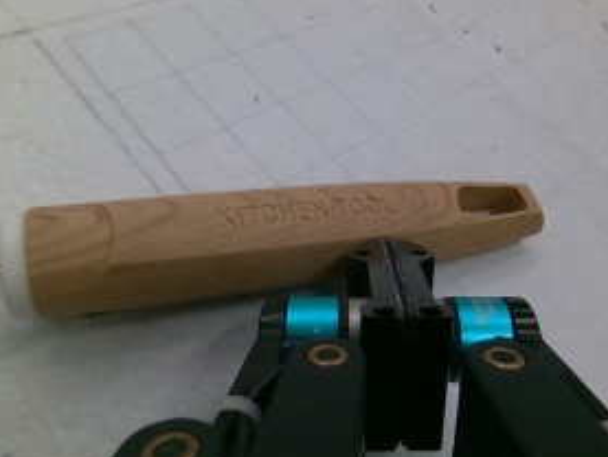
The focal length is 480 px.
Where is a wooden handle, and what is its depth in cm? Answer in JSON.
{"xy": [137, 253], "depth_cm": 8.8}
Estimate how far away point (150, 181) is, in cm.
11.7
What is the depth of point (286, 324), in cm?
7.7
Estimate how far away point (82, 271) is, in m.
0.085
